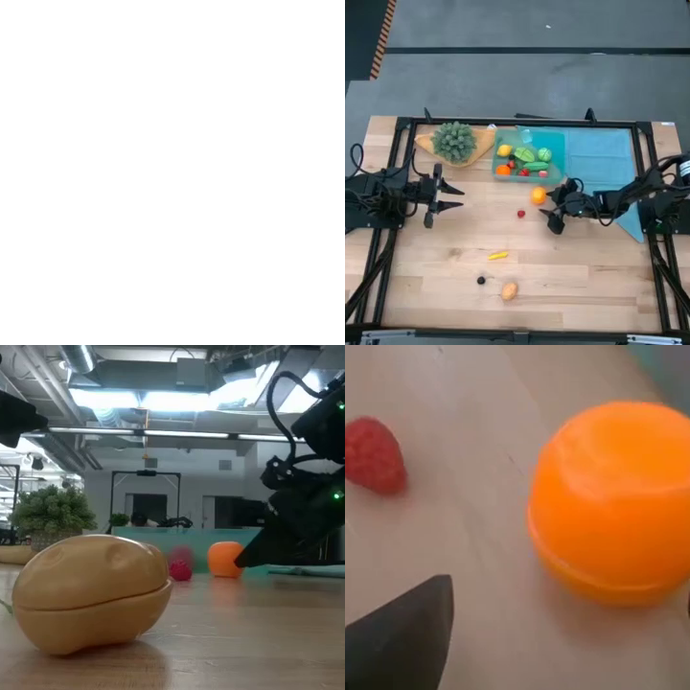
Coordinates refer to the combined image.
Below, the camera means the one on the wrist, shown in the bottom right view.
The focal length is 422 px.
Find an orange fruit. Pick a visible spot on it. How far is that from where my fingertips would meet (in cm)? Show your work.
Where the fingertips would meet: pixel (577, 600), depth ≈ 10.9 cm
Orange fruit: pixel (629, 500), depth ≈ 9.7 cm
Forward = object depth − fingertip depth = 9.7 − 10.9 = -1.2 cm
Right of the fingertips ≈ 1.1 cm
Down from the fingertips ≈ -2.5 cm
Straight-line distance = √(forward² + right² + down²) = √((-1.2)² + 1.1² + (-2.5)²) = 3.0 cm
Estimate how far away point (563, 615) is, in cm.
12.9
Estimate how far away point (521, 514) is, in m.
0.15
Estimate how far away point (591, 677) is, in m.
0.12
